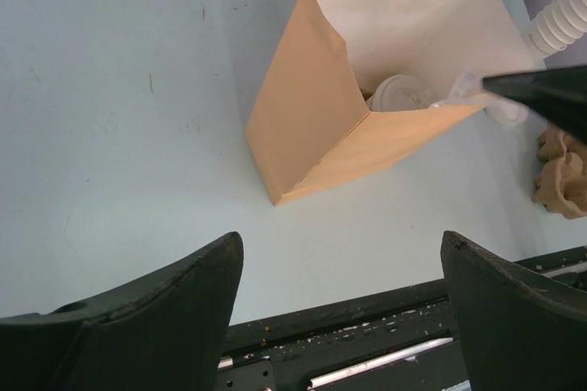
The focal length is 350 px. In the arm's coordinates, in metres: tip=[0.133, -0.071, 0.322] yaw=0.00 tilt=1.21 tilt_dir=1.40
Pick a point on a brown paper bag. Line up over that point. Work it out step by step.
Brown paper bag: at (322, 142)
Going straight down, the gripper lands at: (237, 281)
Offset right in the image ≈ 0.037 m
Offset up in the image ≈ 0.108 m
Image right, in the arm's axes = (cos(yaw), sin(yaw)) = (cos(0.00), sin(0.00)) = (1.000, 0.000)
Image up, in the arm's axes = (-sin(yaw), cos(yaw)) = (0.000, 1.000)
Move = offset right × image right + offset up × image up = 0.037 × (1.000, 0.000) + 0.108 × (0.000, 1.000) = (0.037, 0.108) m
Goal = tip + move = (0.133, -0.071) + (0.037, 0.108) = (0.170, 0.037) m
Distance to move = √(0.037² + 0.108²) = 0.114 m
Lined up before moving (within 0.02 m)? 0.114 ≥ 0.02, so no
